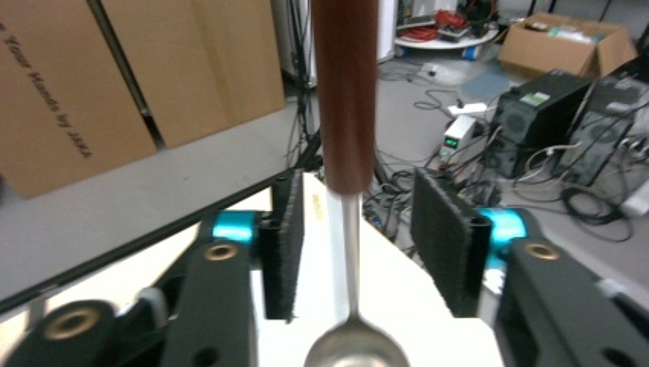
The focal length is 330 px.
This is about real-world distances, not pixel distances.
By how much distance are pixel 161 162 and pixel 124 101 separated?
1.125ft

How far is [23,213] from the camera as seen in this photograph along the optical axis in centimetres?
152.1

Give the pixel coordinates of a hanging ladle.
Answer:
(348, 153)

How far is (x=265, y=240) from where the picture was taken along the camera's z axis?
76mm

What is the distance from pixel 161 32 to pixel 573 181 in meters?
1.93

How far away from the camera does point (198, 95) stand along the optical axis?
1.76 m

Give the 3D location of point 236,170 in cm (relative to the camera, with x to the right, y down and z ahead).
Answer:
(-43.9, -6.2, 166.3)

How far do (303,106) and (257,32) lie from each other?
0.61 meters

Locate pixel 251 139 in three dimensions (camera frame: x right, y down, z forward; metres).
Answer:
(-0.403, -0.239, 1.852)

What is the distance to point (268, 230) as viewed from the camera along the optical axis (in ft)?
0.25

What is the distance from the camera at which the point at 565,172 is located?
140.2cm

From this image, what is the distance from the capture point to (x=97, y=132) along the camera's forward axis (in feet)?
5.18

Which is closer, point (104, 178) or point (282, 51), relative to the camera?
point (104, 178)

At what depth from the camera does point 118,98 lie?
5.098ft

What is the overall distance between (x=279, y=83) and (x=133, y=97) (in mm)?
782

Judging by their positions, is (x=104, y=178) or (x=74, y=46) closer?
(x=74, y=46)

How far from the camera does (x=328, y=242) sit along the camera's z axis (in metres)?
0.48
